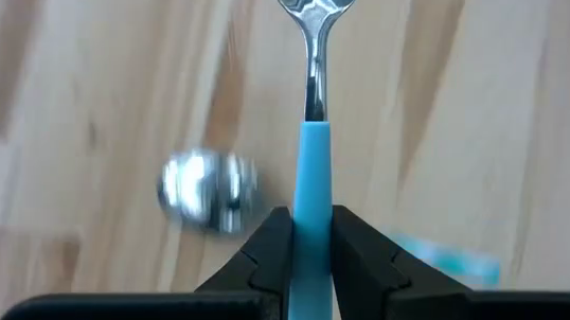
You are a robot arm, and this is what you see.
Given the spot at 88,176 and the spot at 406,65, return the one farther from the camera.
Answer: the spot at 406,65
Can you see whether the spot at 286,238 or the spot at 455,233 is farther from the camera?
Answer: the spot at 455,233
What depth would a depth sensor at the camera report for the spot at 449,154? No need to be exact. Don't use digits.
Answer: eighteen centimetres
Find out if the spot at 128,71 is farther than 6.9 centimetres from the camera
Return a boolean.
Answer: true
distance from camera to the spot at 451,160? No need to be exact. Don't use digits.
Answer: eighteen centimetres
